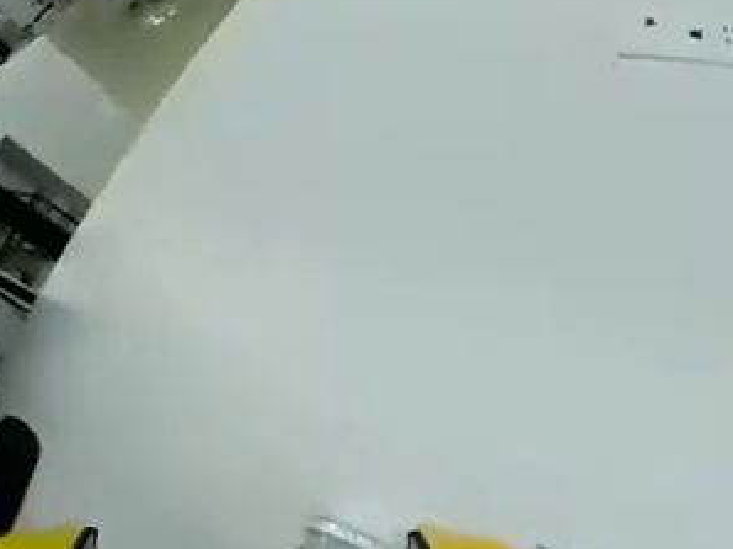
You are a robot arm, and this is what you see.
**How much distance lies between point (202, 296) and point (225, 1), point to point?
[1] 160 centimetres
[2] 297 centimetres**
2

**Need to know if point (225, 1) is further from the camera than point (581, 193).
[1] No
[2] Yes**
2

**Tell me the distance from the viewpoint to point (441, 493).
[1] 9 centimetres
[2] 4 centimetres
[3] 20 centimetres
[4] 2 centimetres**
3

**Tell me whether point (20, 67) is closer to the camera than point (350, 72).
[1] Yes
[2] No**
2

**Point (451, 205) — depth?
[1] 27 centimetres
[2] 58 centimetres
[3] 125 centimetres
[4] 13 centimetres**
1

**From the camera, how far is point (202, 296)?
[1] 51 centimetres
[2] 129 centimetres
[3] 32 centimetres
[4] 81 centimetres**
3

